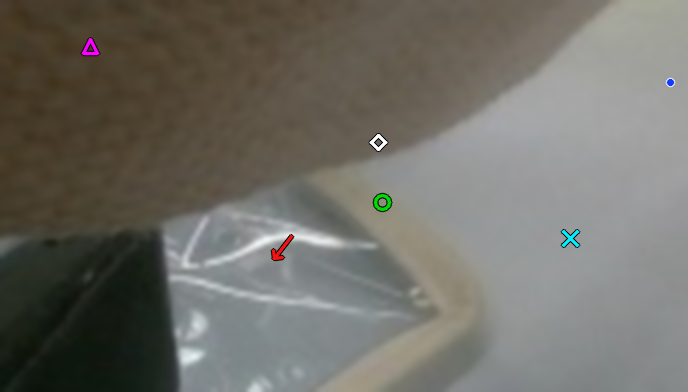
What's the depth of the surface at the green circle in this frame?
21.3 centimeters

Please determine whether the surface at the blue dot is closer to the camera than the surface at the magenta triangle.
No

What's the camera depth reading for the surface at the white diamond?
7.7 centimeters

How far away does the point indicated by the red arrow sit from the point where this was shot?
19.3 centimeters

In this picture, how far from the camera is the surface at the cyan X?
20.7 centimeters

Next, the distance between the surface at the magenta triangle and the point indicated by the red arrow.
14.3 centimeters

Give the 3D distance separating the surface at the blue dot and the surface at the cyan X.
7.7 centimeters

